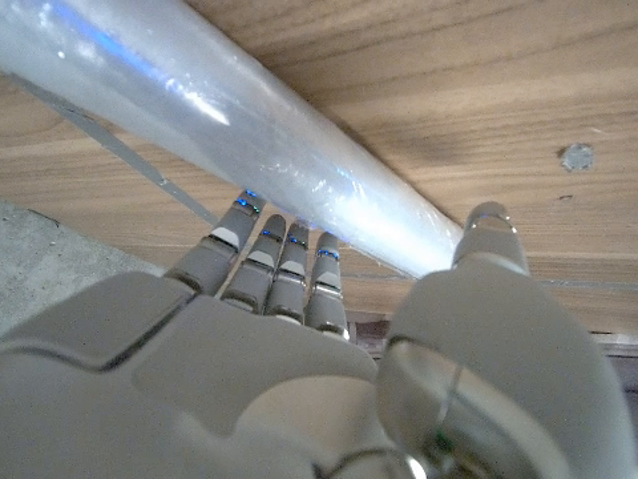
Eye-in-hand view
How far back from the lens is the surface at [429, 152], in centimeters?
The surface at [429, 152] sits about 15.9 cm away.
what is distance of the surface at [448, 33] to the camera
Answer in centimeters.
Its depth is about 10.5 cm.
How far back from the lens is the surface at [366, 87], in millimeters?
The camera is 131 mm from the surface at [366, 87].
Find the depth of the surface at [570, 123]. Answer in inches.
It's about 5.0 in away.
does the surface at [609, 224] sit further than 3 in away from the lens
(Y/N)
Y.
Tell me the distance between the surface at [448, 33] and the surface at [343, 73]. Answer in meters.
They're about 0.042 m apart.
